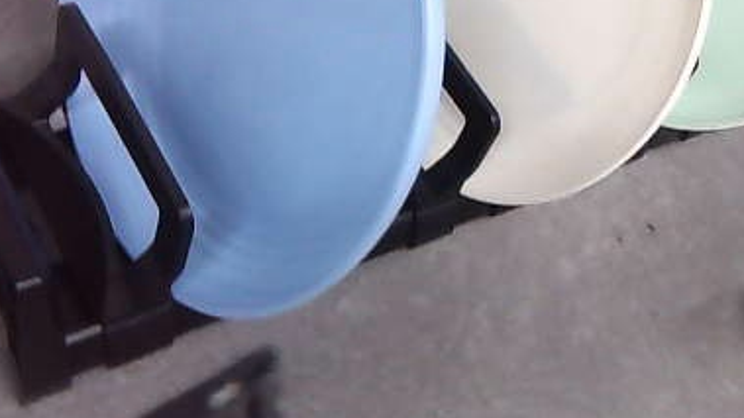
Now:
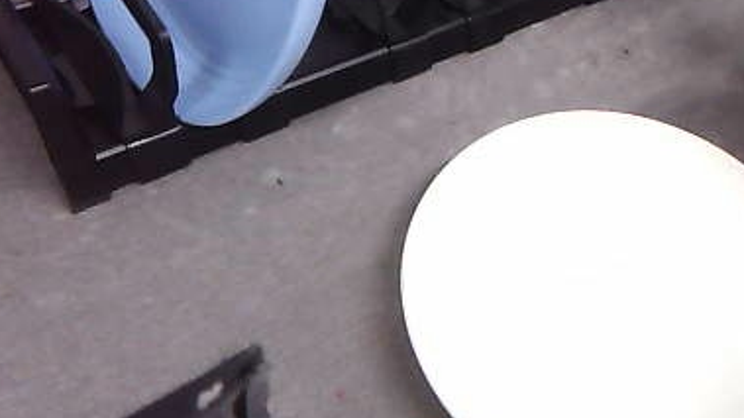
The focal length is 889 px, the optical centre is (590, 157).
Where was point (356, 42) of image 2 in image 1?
hidden
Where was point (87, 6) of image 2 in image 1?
[64, 127]
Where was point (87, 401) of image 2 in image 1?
out of view
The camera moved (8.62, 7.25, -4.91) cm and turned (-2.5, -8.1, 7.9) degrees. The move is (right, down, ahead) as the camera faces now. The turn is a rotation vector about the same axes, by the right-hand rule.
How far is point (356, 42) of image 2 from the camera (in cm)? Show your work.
In image 1: hidden, so can't triangulate
Estimated depth ≈ 47.3 cm
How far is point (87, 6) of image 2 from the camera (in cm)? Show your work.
In image 1: (64, 127)
Lens distortion: small
Without the rotation = (64, 127) rotated by (2.5, 8.1, -7.9) degrees = (219, 151)
Parallax in y = 151 − 6 = 145 px
Pixels from centre = 151 − 157 = -6 px
Depth = (focal length × move down − pixels from centre × move ahead) ÷ parallax = (889 × 7.25 − (-6) × (-4.91)) ÷ 145 = (6445.25 − 29.46) ÷ 145 = 6415.79 ÷ 145 = 44.2 cm
